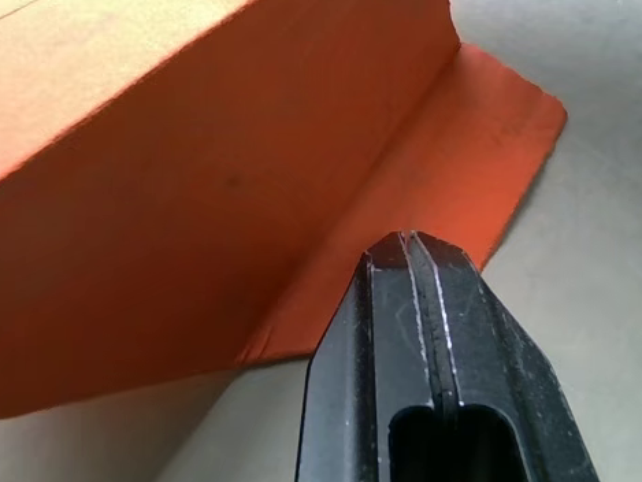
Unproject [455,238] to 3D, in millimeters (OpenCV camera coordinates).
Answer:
(26, 0, 105)

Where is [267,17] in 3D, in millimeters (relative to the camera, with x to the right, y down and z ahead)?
(-7, -31, 74)

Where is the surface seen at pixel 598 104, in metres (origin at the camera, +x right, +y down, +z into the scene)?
(0.070, -0.034, 0.129)

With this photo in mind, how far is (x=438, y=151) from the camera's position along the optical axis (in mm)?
115

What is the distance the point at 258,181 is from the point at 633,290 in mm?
76

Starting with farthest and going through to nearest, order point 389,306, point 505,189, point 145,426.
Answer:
point 505,189 → point 145,426 → point 389,306

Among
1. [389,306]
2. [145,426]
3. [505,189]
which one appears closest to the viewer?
[389,306]

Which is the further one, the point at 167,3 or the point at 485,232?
the point at 485,232

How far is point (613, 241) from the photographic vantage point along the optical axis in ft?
0.35

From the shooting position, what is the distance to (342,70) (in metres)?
0.09

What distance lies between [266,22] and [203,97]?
14 mm

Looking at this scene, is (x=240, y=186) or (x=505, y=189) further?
(x=505, y=189)

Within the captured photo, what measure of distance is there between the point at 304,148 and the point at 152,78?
0.03 meters

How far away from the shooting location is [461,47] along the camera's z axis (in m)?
0.13

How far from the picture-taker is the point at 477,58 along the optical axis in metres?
0.13

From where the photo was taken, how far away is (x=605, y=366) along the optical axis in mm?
94

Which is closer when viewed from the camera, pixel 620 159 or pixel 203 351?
pixel 203 351

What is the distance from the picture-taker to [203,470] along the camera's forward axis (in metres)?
0.09

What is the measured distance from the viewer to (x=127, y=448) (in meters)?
0.09

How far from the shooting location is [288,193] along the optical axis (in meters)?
0.09

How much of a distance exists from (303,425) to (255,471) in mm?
33

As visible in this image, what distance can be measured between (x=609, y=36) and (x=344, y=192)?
100 mm
